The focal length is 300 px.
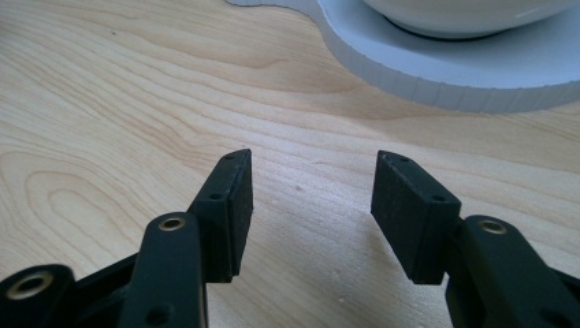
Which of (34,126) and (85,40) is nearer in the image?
(34,126)

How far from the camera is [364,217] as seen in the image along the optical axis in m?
0.117

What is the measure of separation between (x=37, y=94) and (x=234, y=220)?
0.642ft

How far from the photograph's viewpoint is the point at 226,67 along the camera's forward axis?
7.05 inches

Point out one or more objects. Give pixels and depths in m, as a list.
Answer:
- bowl (464, 14): 0.113 m

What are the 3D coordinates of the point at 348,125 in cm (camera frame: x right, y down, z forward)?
(2.9, -1.9, 14.3)

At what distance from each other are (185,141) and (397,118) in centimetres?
10.6

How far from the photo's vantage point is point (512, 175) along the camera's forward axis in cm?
11.8

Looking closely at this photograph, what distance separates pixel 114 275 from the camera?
0.066m

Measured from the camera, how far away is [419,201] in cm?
7.5

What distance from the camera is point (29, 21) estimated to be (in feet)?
0.808

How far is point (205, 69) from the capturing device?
18.1 centimetres

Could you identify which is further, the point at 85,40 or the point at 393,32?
the point at 85,40

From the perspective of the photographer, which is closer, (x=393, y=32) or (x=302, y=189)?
(x=302, y=189)

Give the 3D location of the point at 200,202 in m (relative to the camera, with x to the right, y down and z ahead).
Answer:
(-0.022, 0.009, 0.073)

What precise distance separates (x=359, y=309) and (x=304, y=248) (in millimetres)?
28

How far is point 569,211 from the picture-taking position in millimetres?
108

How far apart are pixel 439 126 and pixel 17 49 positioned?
29.7 centimetres
